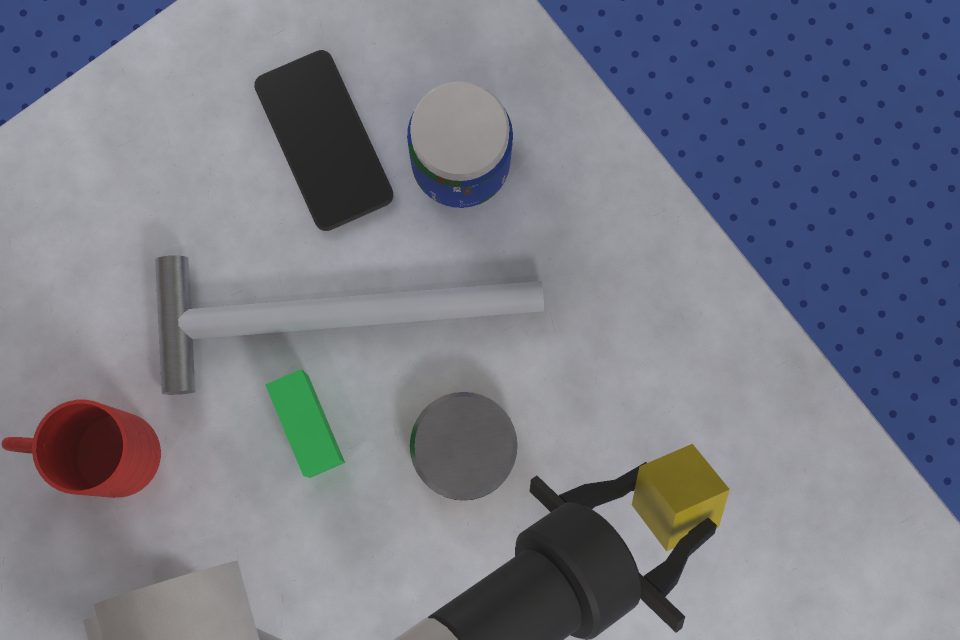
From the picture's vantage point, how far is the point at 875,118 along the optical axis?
2.014m

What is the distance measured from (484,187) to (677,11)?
1.034m

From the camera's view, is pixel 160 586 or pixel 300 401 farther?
pixel 300 401

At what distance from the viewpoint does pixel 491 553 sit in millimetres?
1118

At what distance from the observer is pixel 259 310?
1.121 m

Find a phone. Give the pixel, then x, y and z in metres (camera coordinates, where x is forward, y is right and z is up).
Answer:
[323,140], at (1.158, -0.130, 0.149)

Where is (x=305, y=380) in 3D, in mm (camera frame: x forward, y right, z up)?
(1090, -136, -47)

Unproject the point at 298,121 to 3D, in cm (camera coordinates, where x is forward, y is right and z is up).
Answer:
(116.1, -15.1, 16.5)

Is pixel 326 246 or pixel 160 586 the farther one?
pixel 326 246

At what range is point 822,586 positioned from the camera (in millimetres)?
1116

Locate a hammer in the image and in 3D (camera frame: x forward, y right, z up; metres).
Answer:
(309, 314), at (1.119, -0.137, 0.004)

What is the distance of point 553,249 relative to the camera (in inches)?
45.45

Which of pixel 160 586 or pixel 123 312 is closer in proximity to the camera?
pixel 160 586

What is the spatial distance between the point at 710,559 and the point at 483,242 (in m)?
0.316

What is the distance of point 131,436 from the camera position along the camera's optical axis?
103.4 cm

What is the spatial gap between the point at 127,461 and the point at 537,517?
0.325m

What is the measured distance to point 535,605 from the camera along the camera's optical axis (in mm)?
796

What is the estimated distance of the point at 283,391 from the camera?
108.8 cm

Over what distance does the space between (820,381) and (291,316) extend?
433 millimetres
